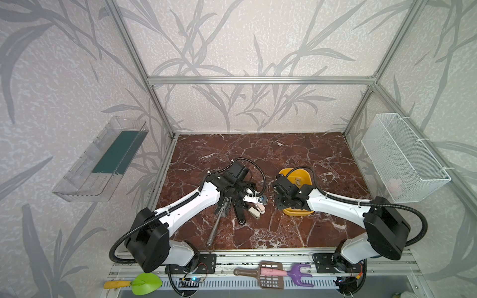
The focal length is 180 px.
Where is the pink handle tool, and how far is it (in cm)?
(263, 271), 70.7 cm
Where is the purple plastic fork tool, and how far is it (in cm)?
(297, 274), 71.4 cm
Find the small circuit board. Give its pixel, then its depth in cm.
(183, 282), 74.0 cm
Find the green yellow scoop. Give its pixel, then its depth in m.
(144, 283), 0.693 m
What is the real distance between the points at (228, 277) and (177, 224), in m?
0.43
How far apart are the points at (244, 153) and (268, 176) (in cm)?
22.0
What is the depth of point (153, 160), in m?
1.07
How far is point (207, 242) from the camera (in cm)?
77.9
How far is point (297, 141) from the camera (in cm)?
120.6
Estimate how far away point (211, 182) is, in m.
0.58
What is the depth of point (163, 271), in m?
0.73
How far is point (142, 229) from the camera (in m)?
0.46
